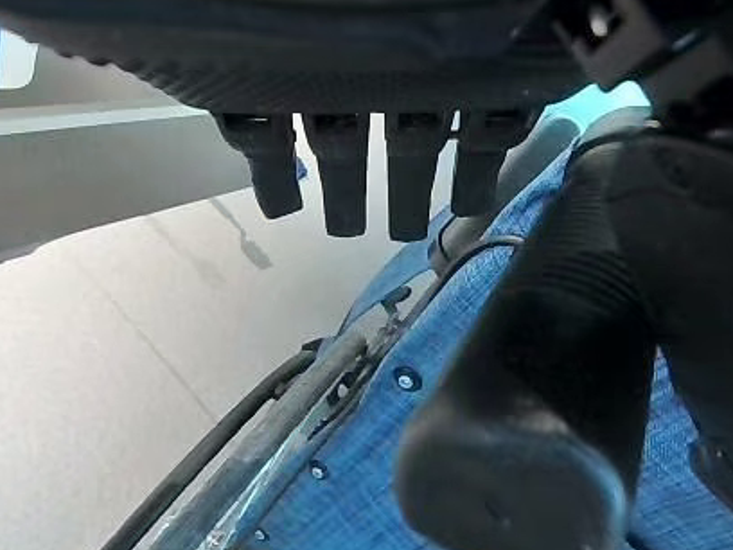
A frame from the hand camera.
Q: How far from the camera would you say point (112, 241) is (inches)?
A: The camera is 32.7 inches from point (112, 241).
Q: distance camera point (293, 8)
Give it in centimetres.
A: 5.3 centimetres or so.
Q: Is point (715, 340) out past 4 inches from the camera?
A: No.
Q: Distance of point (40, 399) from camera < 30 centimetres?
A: No.
